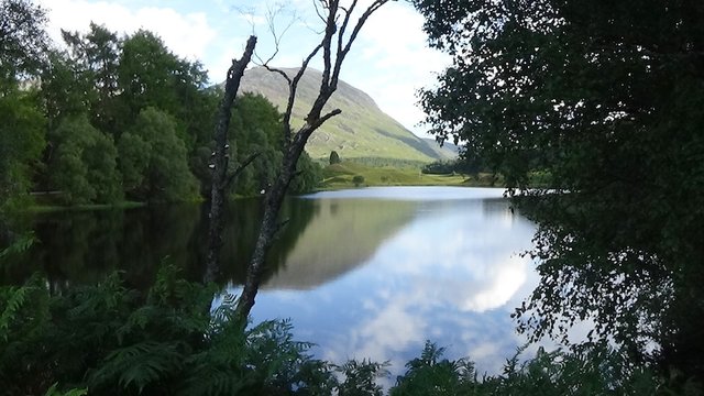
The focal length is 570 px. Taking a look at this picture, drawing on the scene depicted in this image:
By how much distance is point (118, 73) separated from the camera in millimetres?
73875

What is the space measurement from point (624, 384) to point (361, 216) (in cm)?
5423

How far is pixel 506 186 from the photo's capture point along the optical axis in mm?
10344

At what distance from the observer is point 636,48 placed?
853cm

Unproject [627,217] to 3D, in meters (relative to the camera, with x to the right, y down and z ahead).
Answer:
(4.22, 0.29, 8.79)

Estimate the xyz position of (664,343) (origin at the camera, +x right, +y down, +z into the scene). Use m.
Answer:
(6.88, 3.21, 12.62)

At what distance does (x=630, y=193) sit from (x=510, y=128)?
6.68ft

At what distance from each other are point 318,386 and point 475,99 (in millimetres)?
6840

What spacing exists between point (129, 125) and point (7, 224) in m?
41.8

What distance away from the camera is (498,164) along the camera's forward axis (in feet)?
30.2

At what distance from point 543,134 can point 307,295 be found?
18.1m

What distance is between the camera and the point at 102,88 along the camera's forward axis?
2852 inches

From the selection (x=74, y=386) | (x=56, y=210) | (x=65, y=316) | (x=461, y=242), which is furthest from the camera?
(x=56, y=210)

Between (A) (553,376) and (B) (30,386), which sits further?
(A) (553,376)

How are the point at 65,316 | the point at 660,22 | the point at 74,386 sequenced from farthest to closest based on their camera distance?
1. the point at 660,22
2. the point at 65,316
3. the point at 74,386

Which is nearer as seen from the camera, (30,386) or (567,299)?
(30,386)

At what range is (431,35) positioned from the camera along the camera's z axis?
38.0ft

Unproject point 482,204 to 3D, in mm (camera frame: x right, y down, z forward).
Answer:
(17355, 805, 76438)

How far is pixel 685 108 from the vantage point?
6812 millimetres

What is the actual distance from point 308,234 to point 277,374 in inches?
1501

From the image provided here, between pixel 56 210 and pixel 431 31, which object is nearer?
pixel 431 31

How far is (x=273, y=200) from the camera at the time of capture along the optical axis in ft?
37.6

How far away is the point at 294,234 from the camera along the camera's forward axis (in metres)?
42.2
